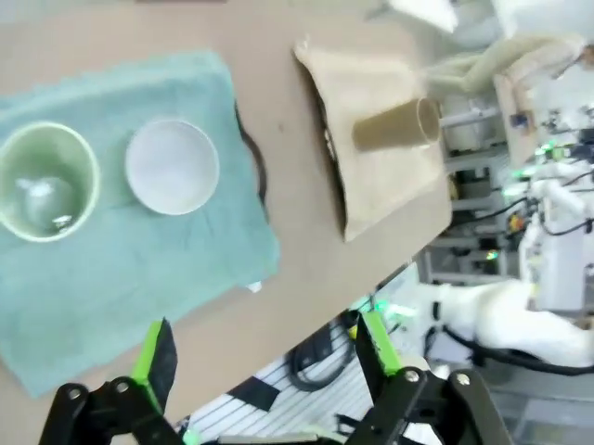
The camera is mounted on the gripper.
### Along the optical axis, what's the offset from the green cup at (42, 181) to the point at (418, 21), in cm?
About 241.4 centimetres.

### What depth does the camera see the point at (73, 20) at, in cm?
About 32.4 centimetres.

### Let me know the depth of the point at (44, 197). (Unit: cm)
About 31.5 centimetres.

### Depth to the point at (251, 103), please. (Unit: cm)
About 50.5 centimetres.

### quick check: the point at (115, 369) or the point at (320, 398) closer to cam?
The point at (115, 369).

